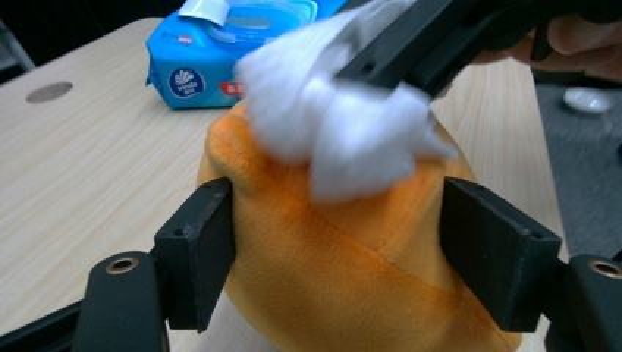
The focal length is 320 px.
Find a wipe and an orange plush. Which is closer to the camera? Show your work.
Wipe: at (352, 128), depth ~ 6.1 cm
Orange plush: at (344, 283), depth ~ 8.8 cm
Depths: 6.1 < 8.8
Closer: wipe
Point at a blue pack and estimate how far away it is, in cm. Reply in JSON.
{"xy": [197, 47], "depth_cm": 28.6}
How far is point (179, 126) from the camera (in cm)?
29.8
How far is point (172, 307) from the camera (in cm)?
6.5
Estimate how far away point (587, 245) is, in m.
0.870
